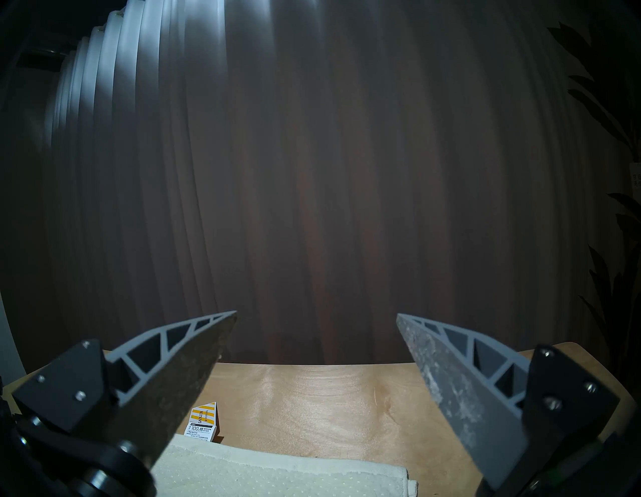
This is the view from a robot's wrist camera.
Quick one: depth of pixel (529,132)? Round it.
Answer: About 70 centimeters.
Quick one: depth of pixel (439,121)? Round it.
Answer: About 78 centimeters.
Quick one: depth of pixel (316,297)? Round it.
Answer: About 98 centimeters.
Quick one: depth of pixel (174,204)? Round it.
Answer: About 109 centimeters.
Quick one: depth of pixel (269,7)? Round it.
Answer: About 89 centimeters.
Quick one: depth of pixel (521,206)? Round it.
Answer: About 74 centimeters.
